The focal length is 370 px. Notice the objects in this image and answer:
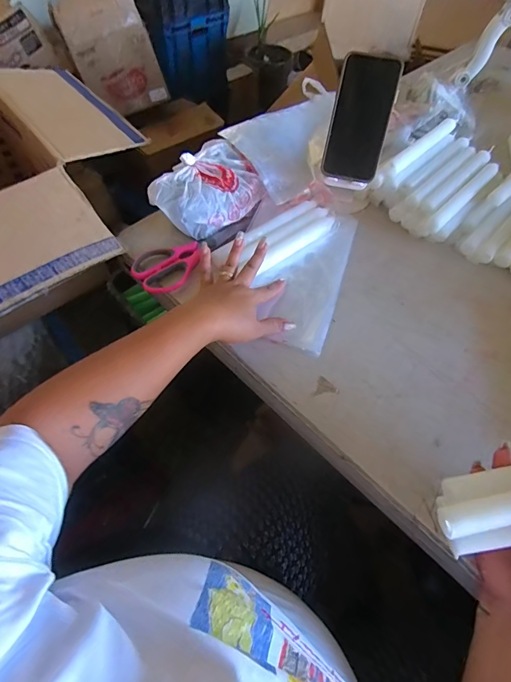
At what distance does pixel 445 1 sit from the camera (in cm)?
118.6

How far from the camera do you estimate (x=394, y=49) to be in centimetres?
121.8

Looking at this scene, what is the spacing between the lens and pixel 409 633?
71.9 cm

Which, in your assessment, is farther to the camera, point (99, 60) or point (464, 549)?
point (99, 60)

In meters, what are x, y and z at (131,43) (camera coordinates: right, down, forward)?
(-0.441, -1.056, 1.314)

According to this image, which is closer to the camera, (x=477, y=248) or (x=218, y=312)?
(x=218, y=312)

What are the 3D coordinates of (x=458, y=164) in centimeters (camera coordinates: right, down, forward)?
(33.0, -28.7, 60.3)

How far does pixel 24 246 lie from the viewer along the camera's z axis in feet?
1.568

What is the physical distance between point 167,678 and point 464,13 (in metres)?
1.735

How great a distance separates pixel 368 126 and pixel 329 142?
2.32 inches

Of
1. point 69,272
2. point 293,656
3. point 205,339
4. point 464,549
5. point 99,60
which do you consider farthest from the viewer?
point 99,60

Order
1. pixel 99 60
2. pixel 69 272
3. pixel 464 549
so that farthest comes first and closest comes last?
pixel 99 60 → pixel 69 272 → pixel 464 549

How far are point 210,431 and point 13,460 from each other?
863 millimetres

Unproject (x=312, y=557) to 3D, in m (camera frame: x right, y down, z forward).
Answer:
(0.075, 0.284, 0.497)

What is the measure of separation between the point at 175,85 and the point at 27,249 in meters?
1.620

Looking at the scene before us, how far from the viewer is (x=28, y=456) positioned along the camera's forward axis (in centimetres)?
29.1

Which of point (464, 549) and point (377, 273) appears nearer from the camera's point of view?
point (464, 549)

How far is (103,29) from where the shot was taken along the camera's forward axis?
1.281m

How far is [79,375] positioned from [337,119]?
0.501 meters

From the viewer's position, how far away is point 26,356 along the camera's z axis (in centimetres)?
71.8

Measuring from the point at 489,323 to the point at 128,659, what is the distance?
502 mm

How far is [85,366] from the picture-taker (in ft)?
1.197

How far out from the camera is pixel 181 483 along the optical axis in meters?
1.085
